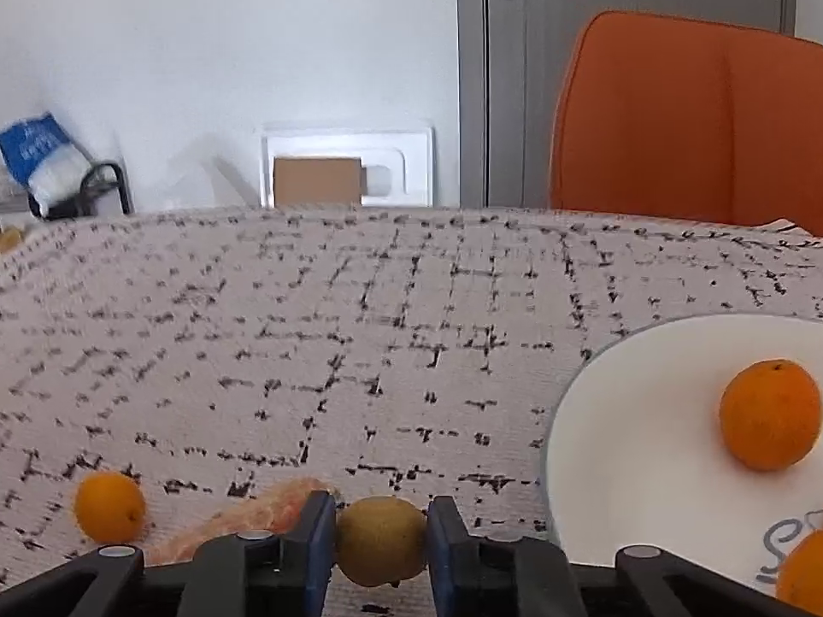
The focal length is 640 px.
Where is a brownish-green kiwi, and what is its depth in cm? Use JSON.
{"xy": [381, 539], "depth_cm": 12.4}
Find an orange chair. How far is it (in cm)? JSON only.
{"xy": [731, 133], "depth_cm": 63.0}
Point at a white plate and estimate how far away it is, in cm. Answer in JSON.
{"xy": [642, 407], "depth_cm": 21.1}
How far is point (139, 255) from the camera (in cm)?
42.1
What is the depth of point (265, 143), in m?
1.657
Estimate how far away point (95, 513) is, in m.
0.191
